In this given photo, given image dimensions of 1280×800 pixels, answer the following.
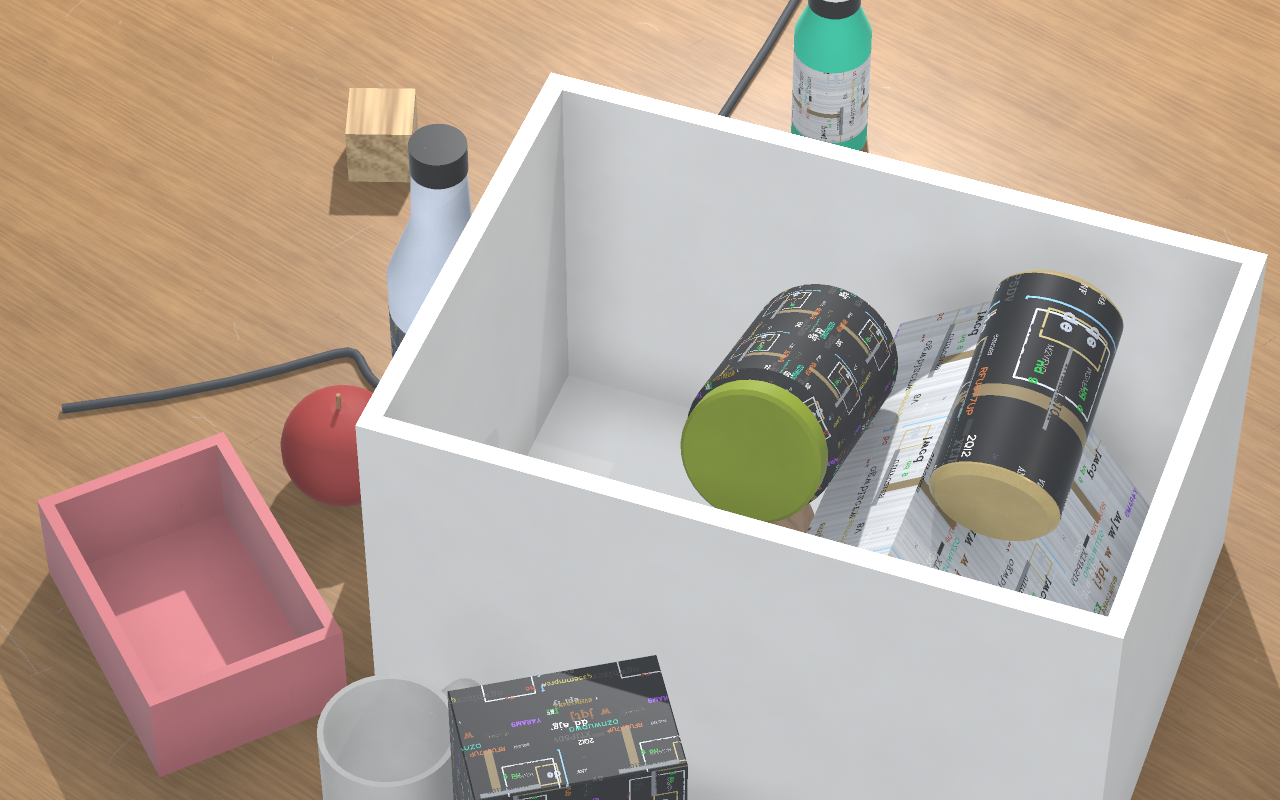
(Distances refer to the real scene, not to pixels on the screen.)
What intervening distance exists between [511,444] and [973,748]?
1.164 feet

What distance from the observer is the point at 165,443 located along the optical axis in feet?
7.643

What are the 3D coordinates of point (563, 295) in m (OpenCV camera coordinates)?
(-0.041, -0.056, 2.305)

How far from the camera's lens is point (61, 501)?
7.300ft

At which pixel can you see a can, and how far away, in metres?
(1026,405), 2.059 metres

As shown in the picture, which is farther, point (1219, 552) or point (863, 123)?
point (863, 123)

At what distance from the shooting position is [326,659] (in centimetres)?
217.5

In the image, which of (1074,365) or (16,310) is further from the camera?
(16,310)

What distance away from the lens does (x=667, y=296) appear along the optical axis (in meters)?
2.283

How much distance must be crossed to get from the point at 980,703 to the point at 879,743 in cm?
7.1

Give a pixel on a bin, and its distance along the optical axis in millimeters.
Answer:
(193, 603), 2250 millimeters

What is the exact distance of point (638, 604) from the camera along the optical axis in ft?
6.772

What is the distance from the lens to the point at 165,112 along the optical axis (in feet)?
8.213

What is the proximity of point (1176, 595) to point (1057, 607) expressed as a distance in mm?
174

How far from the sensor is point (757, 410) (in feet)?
6.665

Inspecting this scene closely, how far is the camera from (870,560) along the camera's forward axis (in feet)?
6.515

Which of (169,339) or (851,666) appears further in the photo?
(169,339)

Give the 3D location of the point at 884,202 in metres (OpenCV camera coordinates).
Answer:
(0.124, -0.100, 2.173)

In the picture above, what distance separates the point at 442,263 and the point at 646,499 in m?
0.238
